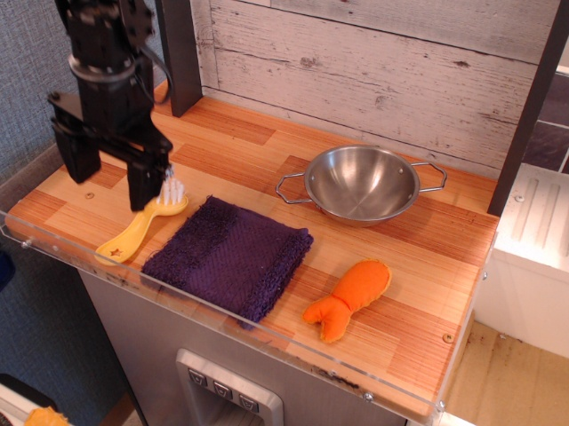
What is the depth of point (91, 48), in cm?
32.8
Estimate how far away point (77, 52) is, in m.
0.333
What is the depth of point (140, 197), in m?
0.390
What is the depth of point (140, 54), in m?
0.360
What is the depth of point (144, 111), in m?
0.388
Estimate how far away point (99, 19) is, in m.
0.314
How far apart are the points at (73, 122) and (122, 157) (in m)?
0.045
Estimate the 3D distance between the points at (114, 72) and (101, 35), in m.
0.024
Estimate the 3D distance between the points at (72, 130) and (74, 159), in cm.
2.4
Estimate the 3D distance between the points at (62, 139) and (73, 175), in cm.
3.3
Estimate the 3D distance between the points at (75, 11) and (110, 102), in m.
0.058
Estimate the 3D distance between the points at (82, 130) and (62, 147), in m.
0.020
